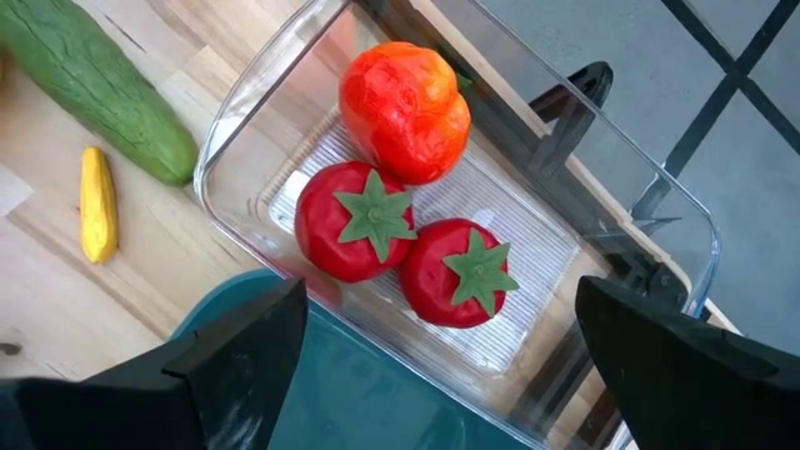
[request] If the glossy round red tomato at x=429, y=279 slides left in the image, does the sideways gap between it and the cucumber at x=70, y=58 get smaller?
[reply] yes
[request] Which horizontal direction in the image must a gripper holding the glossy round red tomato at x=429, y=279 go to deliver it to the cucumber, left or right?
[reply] left
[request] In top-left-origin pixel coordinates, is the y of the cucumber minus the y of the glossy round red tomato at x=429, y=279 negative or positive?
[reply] negative
